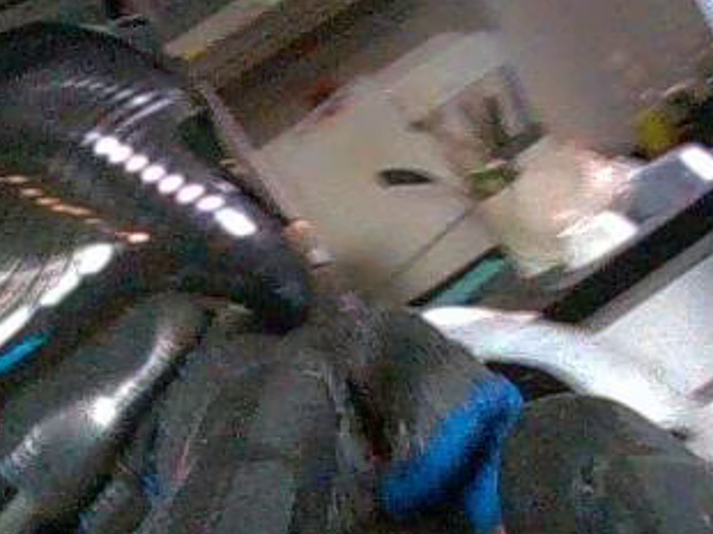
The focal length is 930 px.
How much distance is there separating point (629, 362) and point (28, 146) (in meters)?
0.516

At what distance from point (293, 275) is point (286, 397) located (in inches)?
25.11

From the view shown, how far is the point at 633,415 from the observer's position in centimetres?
8.9

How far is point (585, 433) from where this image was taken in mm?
83

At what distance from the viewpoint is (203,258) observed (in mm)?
717

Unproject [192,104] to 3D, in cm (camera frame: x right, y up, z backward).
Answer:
(-13.4, 13.1, -76.7)

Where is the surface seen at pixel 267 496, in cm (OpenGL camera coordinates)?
(-0.7, -1.8, -7.0)

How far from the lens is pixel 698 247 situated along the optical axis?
1057 millimetres

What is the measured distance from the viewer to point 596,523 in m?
0.074

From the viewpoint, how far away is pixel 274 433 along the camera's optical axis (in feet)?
0.261

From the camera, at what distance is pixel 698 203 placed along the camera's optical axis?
1.062 meters

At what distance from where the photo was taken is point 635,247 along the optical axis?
106.2cm

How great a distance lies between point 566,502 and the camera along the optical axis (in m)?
0.078

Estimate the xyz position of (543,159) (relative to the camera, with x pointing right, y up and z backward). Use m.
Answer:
(0.252, 0.142, -1.264)
